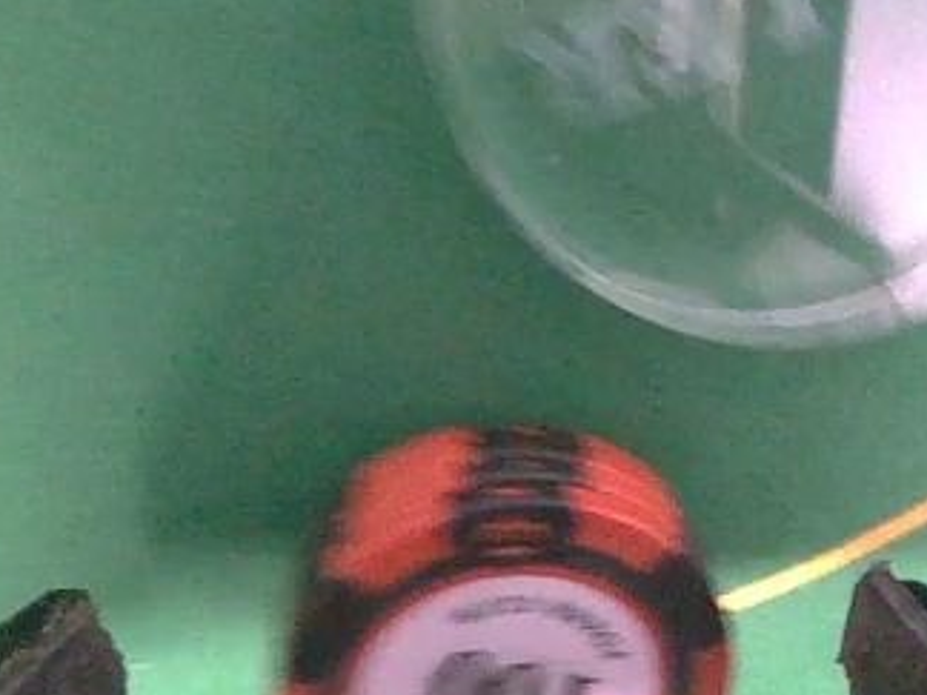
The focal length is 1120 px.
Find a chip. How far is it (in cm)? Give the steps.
Location: (507, 684)
Edge pixels: (290, 646), (728, 646)
Size in the image = 728 - 290 = 438 px
Real size ≈ 3.7 cm
Depth = focal length × real size / size in the image = 1120 × 3.7 / 438 = 9.5 cm
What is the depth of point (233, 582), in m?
0.106
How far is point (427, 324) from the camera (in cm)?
9.9
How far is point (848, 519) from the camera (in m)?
0.113
